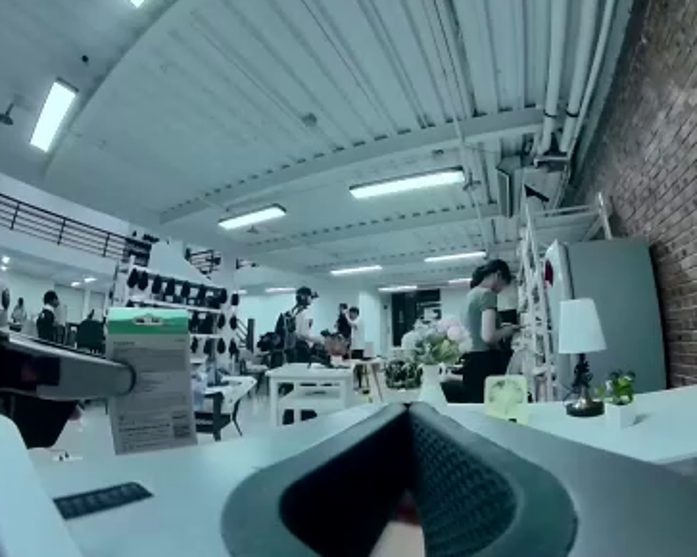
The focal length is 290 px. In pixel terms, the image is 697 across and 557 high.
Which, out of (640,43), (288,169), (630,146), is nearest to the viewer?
(640,43)

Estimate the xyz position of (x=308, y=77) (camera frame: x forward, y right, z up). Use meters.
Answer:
(1.970, -0.360, 1.513)

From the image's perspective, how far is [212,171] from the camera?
3.342 metres

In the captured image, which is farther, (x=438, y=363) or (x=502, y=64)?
(x=502, y=64)

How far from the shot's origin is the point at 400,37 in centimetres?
154.9

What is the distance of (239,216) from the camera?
3789 mm

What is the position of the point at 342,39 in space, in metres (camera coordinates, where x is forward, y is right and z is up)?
(1.616, -0.104, 1.584)

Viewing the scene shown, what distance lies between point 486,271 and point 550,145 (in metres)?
1.269

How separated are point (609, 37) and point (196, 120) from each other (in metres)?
3.260

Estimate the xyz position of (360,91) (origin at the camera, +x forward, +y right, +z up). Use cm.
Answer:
(206.8, 4.4, 148.1)

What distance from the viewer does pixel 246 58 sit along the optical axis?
1.800 metres

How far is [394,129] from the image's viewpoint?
8.139ft

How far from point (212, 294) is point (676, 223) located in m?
5.586

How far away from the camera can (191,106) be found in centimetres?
228.7

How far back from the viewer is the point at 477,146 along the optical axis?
253.2 centimetres

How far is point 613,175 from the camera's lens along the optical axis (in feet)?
4.635

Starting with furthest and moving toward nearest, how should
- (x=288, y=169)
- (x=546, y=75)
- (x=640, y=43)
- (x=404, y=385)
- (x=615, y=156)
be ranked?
(x=404, y=385) > (x=288, y=169) > (x=546, y=75) > (x=615, y=156) > (x=640, y=43)

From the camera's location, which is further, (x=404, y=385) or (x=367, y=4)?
(x=404, y=385)

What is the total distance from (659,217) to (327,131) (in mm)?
2659

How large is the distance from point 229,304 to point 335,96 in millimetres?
4074

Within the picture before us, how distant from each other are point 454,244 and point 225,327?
13.307ft

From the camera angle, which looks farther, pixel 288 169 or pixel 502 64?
pixel 288 169

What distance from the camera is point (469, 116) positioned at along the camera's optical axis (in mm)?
2154
